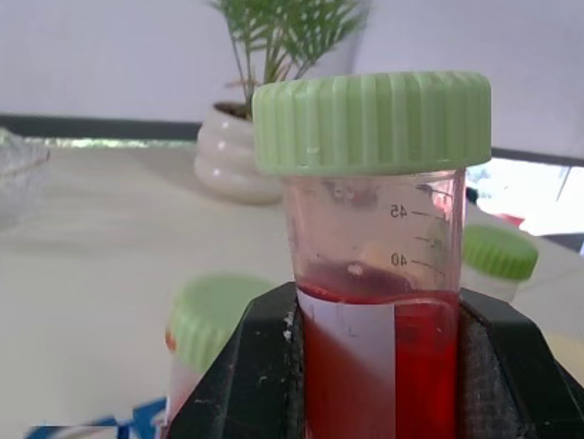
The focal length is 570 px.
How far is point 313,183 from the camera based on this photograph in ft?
0.249

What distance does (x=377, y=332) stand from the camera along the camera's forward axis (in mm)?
76

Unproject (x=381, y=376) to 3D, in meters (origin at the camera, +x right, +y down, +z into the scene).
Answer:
(0.012, 0.022, 0.076)

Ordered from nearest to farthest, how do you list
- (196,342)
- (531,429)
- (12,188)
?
(531,429) < (196,342) < (12,188)

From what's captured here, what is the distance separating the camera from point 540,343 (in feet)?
0.232

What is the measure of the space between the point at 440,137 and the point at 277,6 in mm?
438

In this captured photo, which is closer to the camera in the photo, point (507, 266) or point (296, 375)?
point (296, 375)

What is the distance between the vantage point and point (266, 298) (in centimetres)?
8.6

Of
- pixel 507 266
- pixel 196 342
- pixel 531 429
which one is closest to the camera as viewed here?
pixel 531 429

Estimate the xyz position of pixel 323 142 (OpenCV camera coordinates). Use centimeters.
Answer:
(0.4, -1.0, 7.1)

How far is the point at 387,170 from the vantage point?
0.070 metres

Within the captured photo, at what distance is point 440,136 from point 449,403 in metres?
0.039

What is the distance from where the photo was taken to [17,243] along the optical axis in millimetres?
382

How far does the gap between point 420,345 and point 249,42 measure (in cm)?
46.0

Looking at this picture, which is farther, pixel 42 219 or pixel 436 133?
pixel 42 219

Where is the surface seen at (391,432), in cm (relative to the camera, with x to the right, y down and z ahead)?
(1.4, 3.0, 7.7)

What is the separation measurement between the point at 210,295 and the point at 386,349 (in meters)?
0.075

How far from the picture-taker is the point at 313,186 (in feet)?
0.250

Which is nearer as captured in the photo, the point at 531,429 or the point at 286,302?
the point at 531,429

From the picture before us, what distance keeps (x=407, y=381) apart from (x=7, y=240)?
1.211 feet

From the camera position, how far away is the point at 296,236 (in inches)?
3.27

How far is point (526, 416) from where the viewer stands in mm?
59

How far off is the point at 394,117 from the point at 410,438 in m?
0.044
